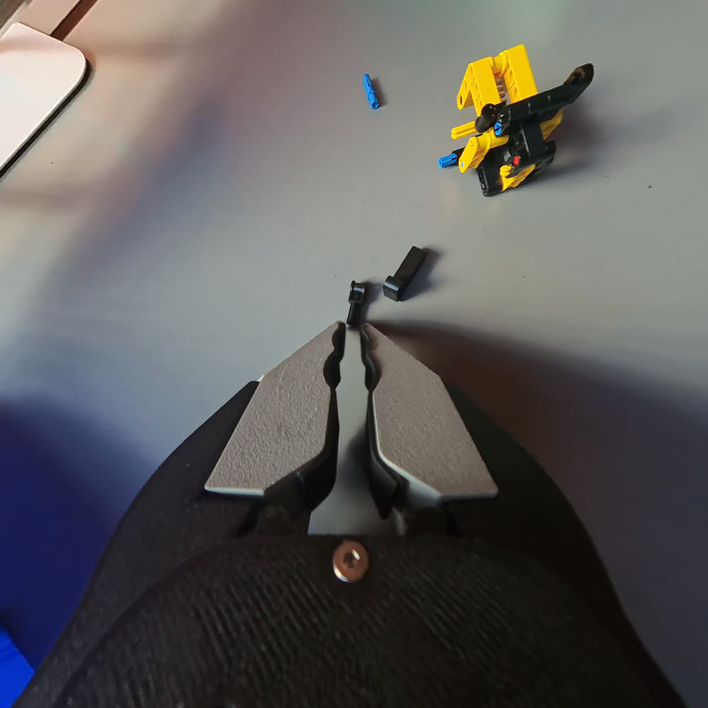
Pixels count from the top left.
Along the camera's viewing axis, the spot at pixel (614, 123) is 16.1 centimeters out.
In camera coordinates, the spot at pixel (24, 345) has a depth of 18.3 centimeters.
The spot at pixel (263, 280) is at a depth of 17.1 centimeters.
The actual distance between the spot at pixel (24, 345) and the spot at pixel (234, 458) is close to 21.0 centimeters.
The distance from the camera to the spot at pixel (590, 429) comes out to 13.0 centimeters.
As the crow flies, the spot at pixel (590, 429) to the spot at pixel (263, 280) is 17.8 centimeters.
